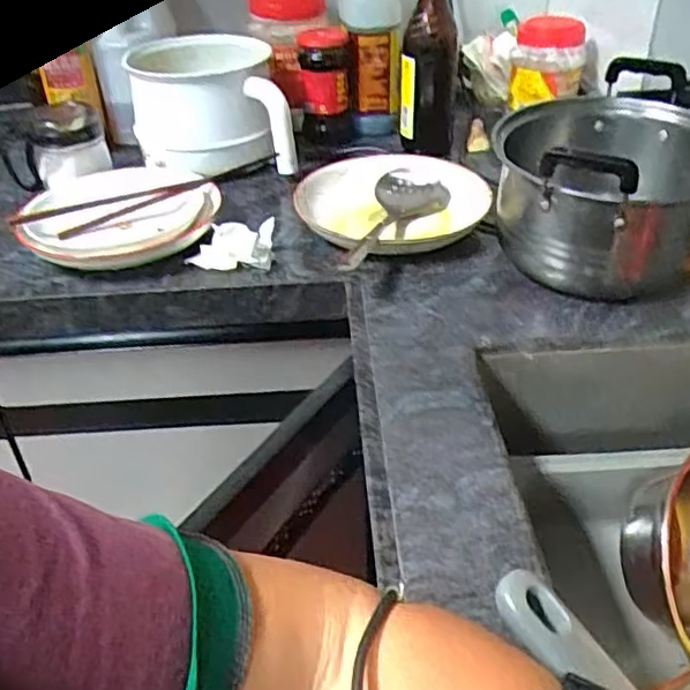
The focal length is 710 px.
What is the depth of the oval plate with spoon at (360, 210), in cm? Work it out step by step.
Edges: (305, 225), (486, 182)
Physical size across the line of sight: about 20.1 cm
Size in the image = sqrt((486 - 305)^2 + (225 - 182)^2) = 186 px
Depth = focal length * physical size / size in the image = 710 * 20.1 / 186 = 76.7 cm
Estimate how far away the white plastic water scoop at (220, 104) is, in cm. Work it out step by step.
Edges: (131, 103), (288, 103)
Physical size across the line of sight: about 18.9 cm
Size in the image = 288 - 131 = 157 px
Depth = focal length * physical size / size in the image = 710 * 18.9 / 157 = 85.5 cm
